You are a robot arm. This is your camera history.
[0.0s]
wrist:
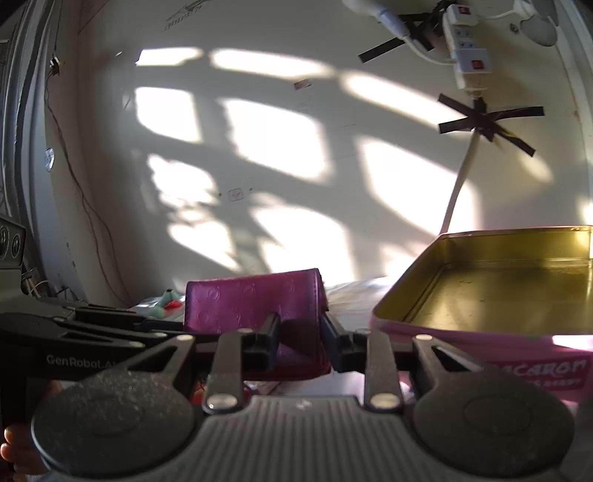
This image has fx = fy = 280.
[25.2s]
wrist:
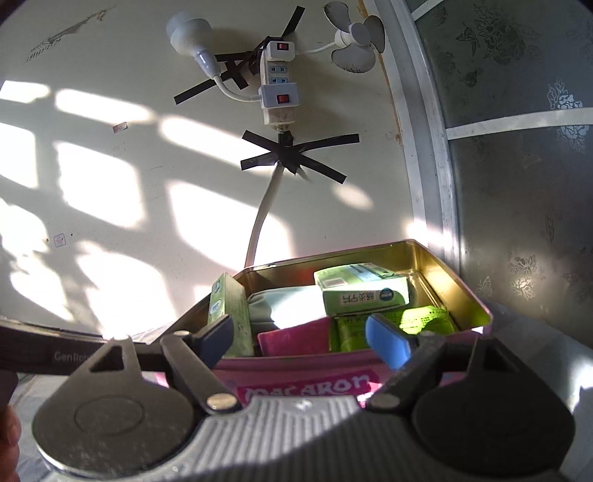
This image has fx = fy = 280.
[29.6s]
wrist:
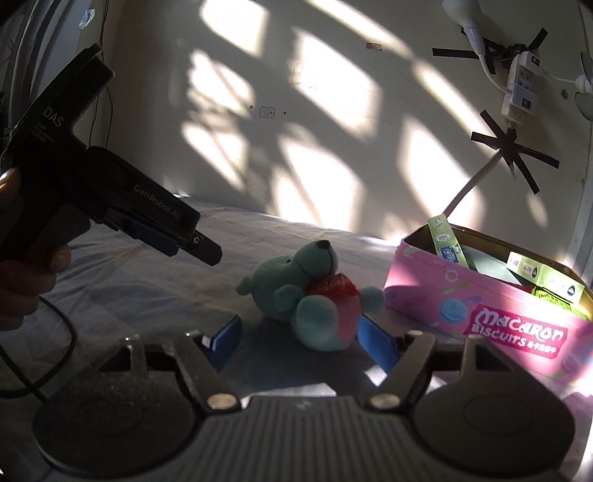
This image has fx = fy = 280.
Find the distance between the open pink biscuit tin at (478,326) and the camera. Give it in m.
approx. 0.21 m
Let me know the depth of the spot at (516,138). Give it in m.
approx. 0.39 m
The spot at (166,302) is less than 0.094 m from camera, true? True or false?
false
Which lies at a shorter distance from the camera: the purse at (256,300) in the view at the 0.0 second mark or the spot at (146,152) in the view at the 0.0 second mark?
the purse at (256,300) in the view at the 0.0 second mark
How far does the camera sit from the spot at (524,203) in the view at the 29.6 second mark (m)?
approx. 0.42 m
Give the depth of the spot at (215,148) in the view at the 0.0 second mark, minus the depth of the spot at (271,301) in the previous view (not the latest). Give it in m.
0.18 m
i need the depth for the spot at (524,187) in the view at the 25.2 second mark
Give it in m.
approx. 0.32 m
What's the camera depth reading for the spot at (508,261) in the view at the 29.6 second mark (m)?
approx. 0.32 m
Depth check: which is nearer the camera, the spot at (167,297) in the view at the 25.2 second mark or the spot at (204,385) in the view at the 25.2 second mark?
the spot at (204,385) in the view at the 25.2 second mark
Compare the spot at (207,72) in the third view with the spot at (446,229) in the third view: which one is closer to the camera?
the spot at (446,229) in the third view
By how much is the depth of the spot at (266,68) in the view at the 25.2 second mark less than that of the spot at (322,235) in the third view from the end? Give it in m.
0.13 m
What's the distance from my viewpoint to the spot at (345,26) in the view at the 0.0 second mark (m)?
approx. 0.36 m
